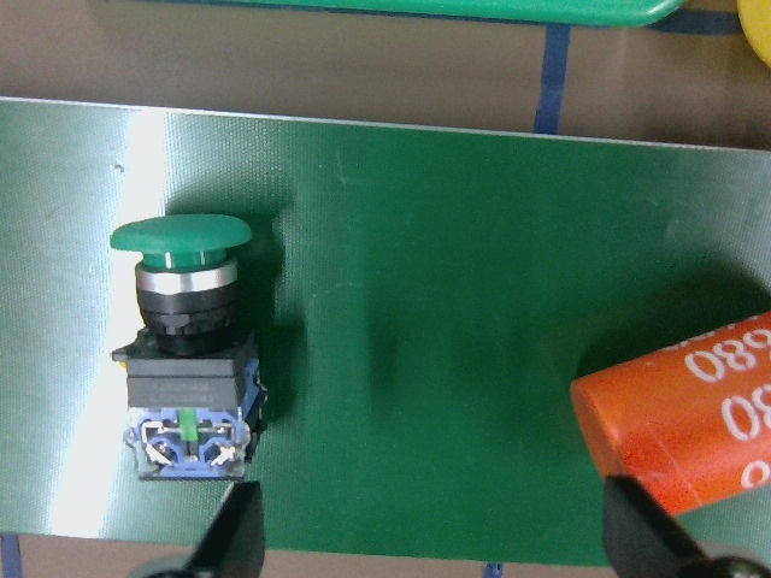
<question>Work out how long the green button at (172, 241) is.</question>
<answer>37 millimetres</answer>
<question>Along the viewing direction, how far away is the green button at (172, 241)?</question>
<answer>153 millimetres</answer>
